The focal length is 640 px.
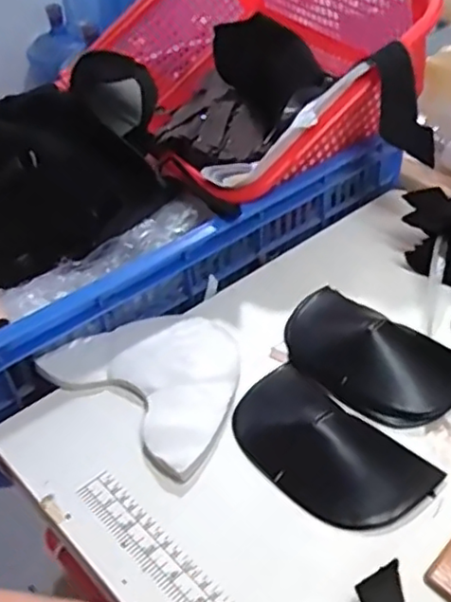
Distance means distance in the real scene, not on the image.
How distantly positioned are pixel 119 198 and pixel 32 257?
11.3 cm

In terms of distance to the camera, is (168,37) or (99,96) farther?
(168,37)

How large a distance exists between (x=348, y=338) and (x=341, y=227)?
21.8cm

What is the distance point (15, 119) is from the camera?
0.76m

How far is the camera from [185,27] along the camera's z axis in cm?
92.9

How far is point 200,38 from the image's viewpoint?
3.079 feet

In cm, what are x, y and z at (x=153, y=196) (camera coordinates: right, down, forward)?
(-7.0, -10.4, 65.1)

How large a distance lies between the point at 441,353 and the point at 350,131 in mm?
289

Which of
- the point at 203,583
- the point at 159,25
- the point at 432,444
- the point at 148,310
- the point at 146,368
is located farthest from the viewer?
the point at 159,25

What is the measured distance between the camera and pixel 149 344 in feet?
1.86

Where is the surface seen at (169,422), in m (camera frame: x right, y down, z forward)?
(-0.043, 0.094, 0.502)

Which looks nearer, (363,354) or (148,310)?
(363,354)

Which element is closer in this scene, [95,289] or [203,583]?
[203,583]

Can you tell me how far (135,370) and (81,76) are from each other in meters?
0.32

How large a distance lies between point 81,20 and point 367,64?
169.5cm

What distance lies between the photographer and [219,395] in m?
0.53

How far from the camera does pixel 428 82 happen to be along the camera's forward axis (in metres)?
0.79

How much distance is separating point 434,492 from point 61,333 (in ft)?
1.08

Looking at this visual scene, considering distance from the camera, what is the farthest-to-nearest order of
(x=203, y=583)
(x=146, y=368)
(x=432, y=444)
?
(x=146, y=368) > (x=432, y=444) > (x=203, y=583)

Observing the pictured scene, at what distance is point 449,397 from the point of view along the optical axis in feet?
1.64

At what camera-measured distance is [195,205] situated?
66.5 cm

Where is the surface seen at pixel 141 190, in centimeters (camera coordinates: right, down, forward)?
(-8.2, -10.9, 64.7)

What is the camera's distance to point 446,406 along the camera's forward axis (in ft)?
1.63
